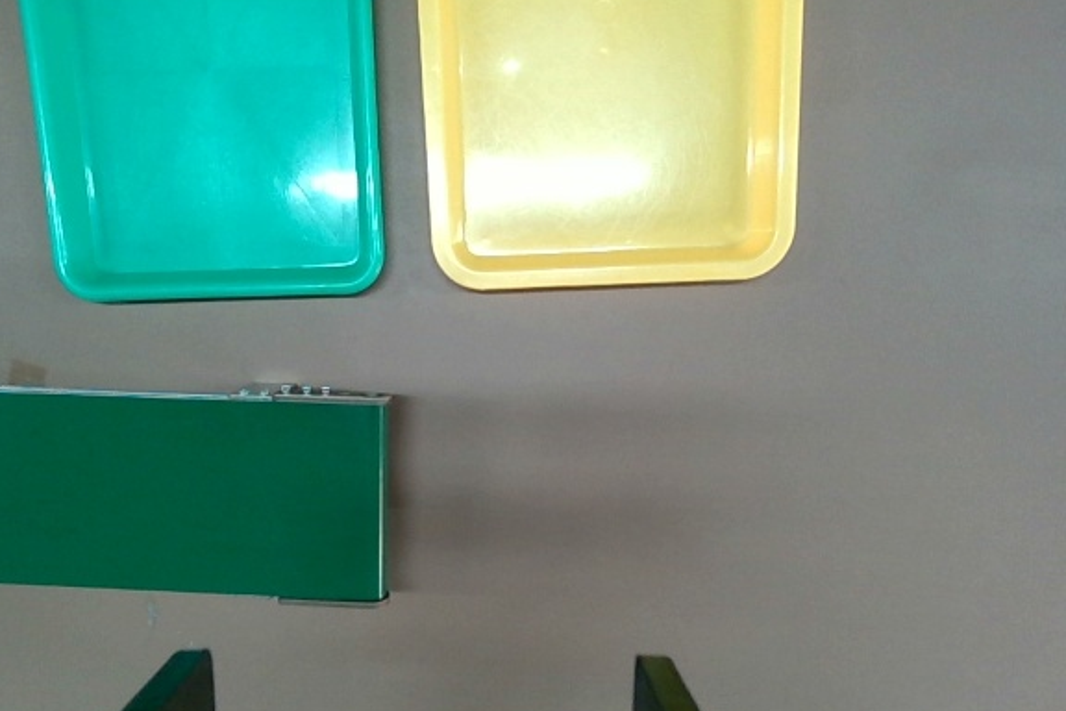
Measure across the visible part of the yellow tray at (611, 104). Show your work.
Actual size ≈ 26.5 cm
Edge pixels: (426, 126), (796, 126)
Size in the image = 796 − 426 = 370 px
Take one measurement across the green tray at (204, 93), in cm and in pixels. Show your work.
Actual size ≈ 25.3 cm
Edge pixels: (39, 134), (377, 124)
Size in the image = √((377 − 39)² + (134 − 124)²) = 338 px
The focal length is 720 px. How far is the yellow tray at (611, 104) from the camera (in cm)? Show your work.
Distance from the camera = focal length × actual size / size in the image = 720 × 26.5 / 370 = 51.6 cm
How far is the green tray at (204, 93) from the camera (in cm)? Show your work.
Distance from the camera = focal length × actual size / size in the image = 720 × 25.3 / 338 = 53.9 cm
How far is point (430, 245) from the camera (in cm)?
55.3
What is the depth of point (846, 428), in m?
0.567
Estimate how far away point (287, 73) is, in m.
0.533
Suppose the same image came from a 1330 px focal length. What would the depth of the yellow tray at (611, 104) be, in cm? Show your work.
Distance from the camera = focal length × actual size / size in the image = 1330 × 26.5 / 370 = 95.3 cm
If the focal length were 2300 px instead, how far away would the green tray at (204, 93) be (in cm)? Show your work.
Distance from the camera = focal length × actual size / size in the image = 2300 × 25.3 / 338 = 172.2 cm
